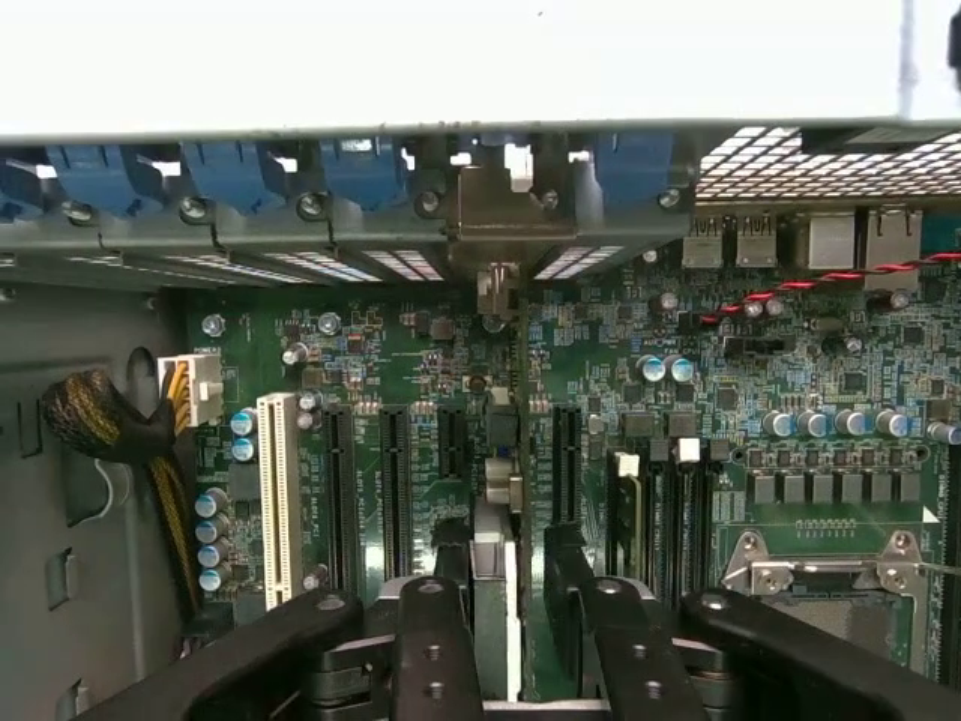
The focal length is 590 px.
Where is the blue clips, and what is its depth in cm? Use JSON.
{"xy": [362, 167], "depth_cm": 8.8}
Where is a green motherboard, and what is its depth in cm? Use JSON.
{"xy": [781, 407], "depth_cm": 21.2}
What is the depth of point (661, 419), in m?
0.212
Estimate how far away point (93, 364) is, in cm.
17.2
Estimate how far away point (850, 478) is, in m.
0.208
